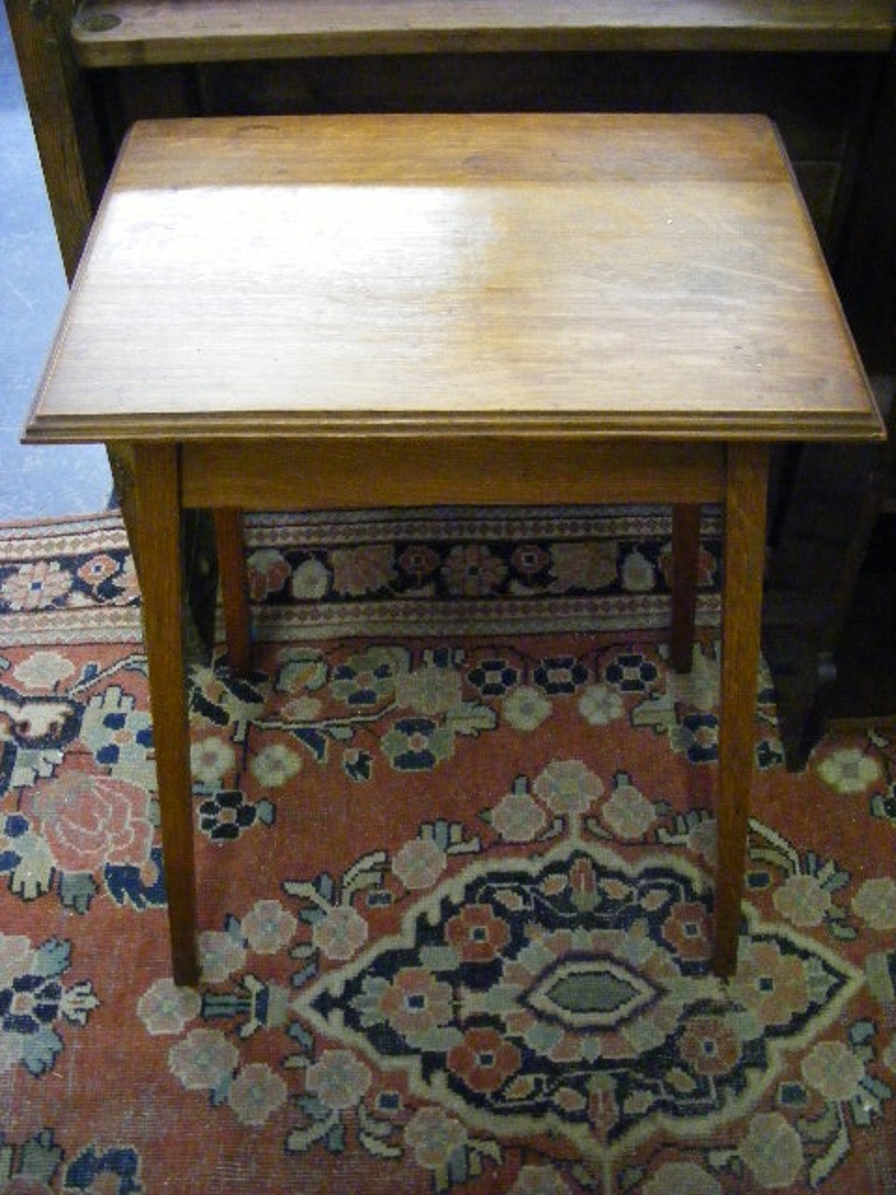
1. How far is the table apron at column 448, row 473 from me, looking through this camera? (in m) Format: JSON
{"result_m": 1.70}
2. What's farther from the viewpoint: the table leg at column 167, row 684 or the point at column 620, row 745? Format: JSON
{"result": "point at column 620, row 745"}
3. Can you tell how far the point at column 549, row 279 is from the camera? (in m) Format: JSON
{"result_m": 1.73}
4. What's the camera's distance to the point at column 202, row 2? (in m) Format: JSON
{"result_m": 2.01}
5. Along the viewing direction, how far away is the point at column 333, row 357? (in m) Format: JSON
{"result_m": 1.66}
6. Distance between the table leg at column 167, row 684 and the table apron at column 448, row 473 please
(in m) Format: JSON
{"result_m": 0.33}
7. Taking depth into account, what's the distance between the point at column 333, row 357 and the point at column 202, row 2? (in m) Format: JSON
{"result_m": 0.55}
